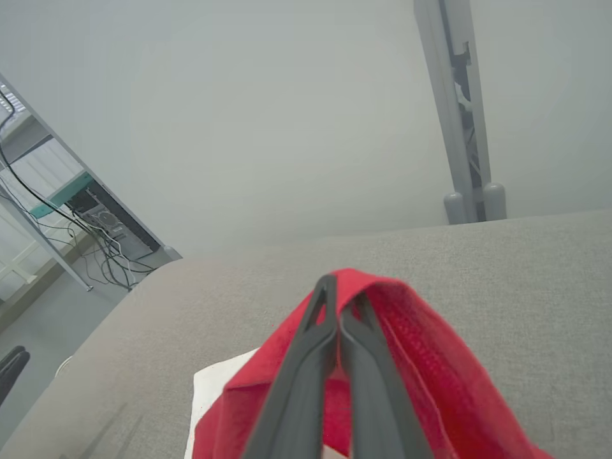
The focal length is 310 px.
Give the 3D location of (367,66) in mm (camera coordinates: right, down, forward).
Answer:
(105, -277, 548)

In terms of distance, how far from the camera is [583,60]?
423 mm

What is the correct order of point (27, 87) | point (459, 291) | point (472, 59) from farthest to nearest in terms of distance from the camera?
point (27, 87) → point (472, 59) → point (459, 291)

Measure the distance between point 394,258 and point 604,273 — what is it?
0.202 m

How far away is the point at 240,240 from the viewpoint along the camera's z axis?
98.3 centimetres

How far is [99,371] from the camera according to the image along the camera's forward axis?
48.9 centimetres

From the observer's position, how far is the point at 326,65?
574 millimetres

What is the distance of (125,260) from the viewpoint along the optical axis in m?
1.713

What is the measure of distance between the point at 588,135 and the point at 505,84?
6.35 inches

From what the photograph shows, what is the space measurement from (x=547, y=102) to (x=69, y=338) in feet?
6.592

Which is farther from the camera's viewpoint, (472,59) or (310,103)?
(310,103)

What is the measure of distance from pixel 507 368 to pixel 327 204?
586 millimetres

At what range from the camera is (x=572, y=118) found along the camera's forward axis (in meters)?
0.472

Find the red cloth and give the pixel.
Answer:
(411, 357)

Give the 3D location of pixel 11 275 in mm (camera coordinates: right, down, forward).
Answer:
(-1876, 297, 2091)

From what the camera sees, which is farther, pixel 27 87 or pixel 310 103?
pixel 27 87

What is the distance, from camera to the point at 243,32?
0.589 metres

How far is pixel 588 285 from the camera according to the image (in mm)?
241
